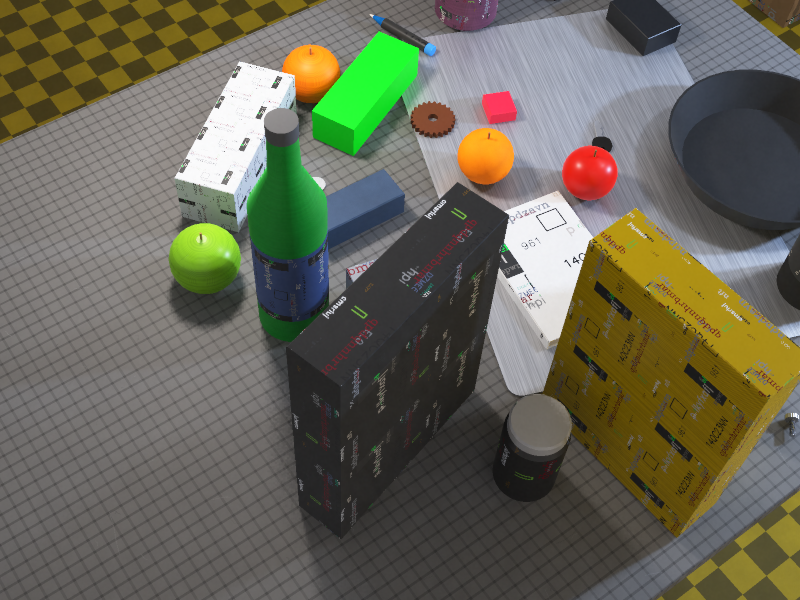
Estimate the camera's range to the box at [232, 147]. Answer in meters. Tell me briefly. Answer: Maybe 1.24m.
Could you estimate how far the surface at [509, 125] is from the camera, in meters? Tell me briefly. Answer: It's about 1.36m away.
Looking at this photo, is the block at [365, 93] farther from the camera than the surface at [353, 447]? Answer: Yes.
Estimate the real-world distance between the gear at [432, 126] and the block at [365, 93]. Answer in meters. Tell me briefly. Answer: My estimate is 0.09m.
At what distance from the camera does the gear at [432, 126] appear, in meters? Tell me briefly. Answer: It's 1.35m away.
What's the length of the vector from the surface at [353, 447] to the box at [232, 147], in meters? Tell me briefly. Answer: 0.45m
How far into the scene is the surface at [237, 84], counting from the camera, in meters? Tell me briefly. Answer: Approximately 1.29m.
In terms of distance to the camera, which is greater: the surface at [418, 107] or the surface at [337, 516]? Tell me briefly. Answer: The surface at [418, 107] is farther.
